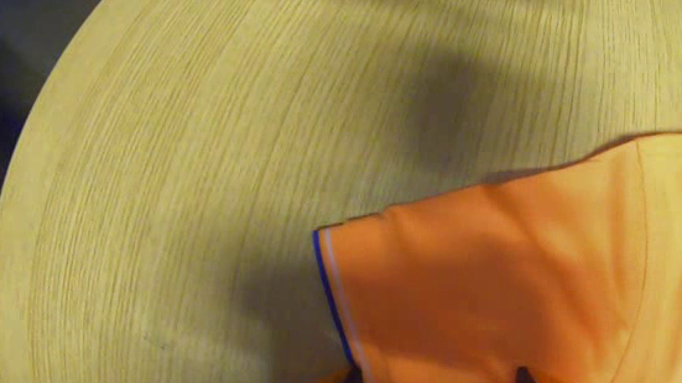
[request] What distance separates the bench at x=202, y=126 from the camera?
[reply] About 0.181 metres
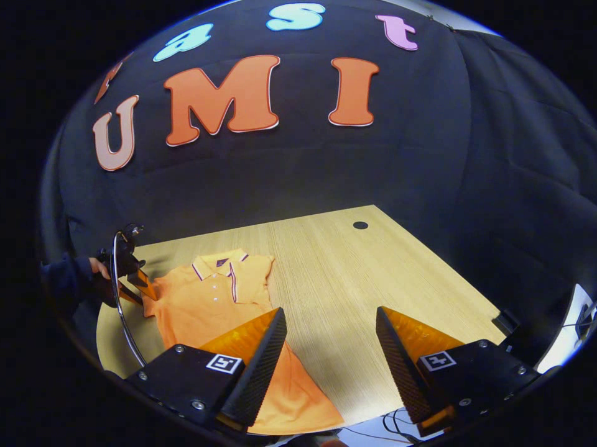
[request] What distance separates the shirt at x=219, y=298 from the camera?
[reply] About 0.402 metres
